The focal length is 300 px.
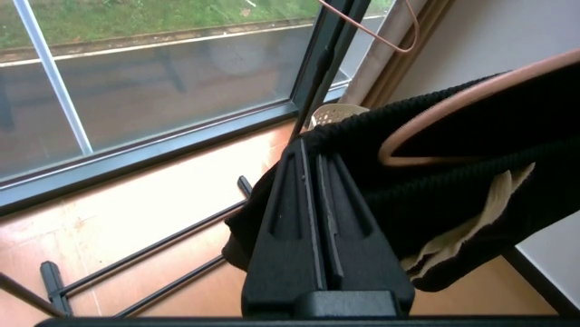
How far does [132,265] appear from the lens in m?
1.028

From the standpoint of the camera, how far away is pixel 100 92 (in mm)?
925

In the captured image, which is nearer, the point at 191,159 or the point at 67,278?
the point at 67,278

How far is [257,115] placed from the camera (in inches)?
62.76

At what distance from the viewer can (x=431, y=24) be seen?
52.55 inches

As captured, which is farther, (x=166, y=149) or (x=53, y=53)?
(x=166, y=149)

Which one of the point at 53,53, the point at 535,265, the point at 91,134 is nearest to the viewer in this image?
the point at 53,53

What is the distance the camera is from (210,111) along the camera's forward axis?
138.6 centimetres

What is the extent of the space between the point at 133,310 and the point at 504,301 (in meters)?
1.596

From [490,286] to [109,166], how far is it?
1.807 meters

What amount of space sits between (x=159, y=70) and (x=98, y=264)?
0.697 m

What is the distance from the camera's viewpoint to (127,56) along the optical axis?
2.893 ft

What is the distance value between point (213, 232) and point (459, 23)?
140.4 cm

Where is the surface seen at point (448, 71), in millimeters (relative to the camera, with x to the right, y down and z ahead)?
(768, -455, 1424)

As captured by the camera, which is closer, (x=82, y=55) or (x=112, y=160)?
(x=82, y=55)

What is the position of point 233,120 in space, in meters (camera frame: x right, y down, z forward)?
(-0.290, -0.231, 1.525)

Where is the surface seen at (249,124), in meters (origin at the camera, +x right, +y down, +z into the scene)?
(-0.208, -0.210, 1.542)

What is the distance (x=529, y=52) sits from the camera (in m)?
1.160

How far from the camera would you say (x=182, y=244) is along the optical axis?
112.4 cm

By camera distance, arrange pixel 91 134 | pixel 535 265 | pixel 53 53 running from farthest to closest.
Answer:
pixel 535 265, pixel 91 134, pixel 53 53

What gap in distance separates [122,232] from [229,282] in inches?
17.26

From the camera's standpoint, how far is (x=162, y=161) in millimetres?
1323

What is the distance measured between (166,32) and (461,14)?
4.032 feet
